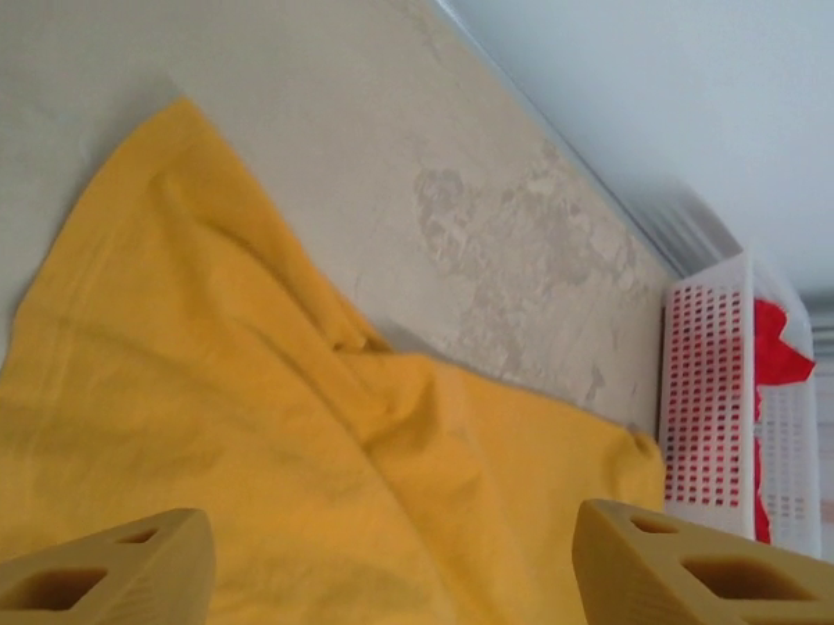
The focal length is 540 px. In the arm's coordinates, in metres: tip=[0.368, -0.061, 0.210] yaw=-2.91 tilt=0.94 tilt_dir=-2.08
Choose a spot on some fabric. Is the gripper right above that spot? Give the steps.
Fabric: at (392, 496)
Where the gripper would land: (94, 469)
Gap right in the image ~ 0.164 m
Gap up in the image ~ -0.022 m
Image right, in the arm's axes = (cos(yaw), sin(yaw)) = (cos(-2.91), sin(-2.91)) = (-0.973, -0.230)
Image up, in the arm's axes = (-sin(yaw), cos(yaw)) = (0.230, -0.973)
Move = gap right * image right + gap up * image up = 0.164 * (-0.973, -0.230) + (-0.022) * (0.230, -0.973) = (-0.165, -0.016) m
Goal = tip + move = (0.368, -0.061) + (-0.165, -0.016) = (0.203, -0.077) m
Distance to move = sqrt((-0.165)**2 + (-0.016)**2) = 0.166 m
Lined up (within 0.02 m)? 0.166 >= 0.02, so no
